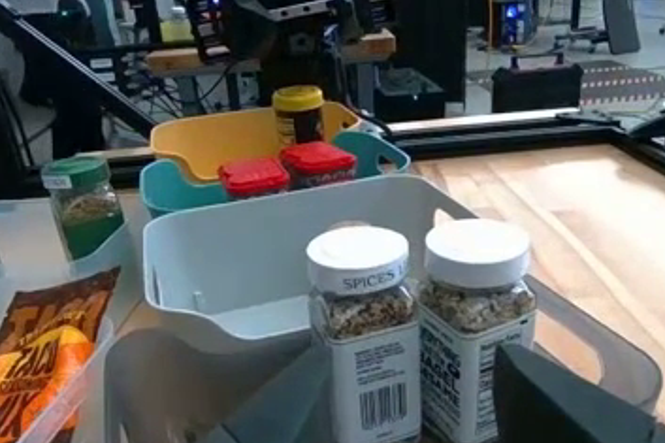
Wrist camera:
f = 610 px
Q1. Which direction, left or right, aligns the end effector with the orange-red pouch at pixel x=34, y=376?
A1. Left.

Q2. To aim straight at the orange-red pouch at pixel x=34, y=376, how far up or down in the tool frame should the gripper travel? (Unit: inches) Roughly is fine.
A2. 4 in down.

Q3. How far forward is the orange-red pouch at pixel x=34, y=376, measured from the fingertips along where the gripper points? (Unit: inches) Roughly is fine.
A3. Around 6 in.

